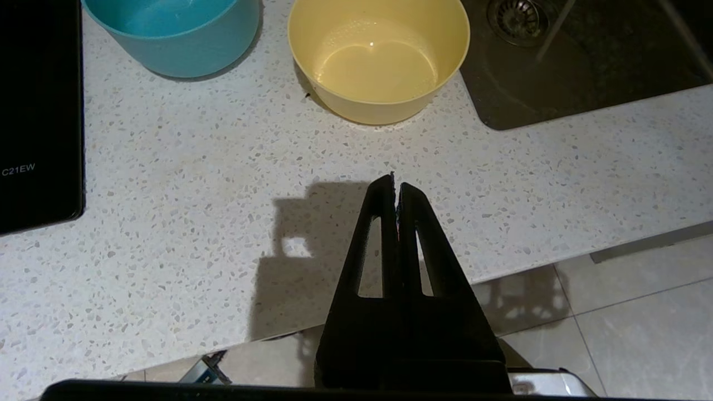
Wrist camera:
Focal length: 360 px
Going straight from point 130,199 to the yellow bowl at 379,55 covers 8.7in.
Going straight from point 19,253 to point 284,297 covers 7.5in.
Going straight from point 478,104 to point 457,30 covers 2.3in.
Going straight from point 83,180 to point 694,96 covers 18.9in.
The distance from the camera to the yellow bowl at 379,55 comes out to 11.7in.
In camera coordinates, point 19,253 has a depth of 10.0in.
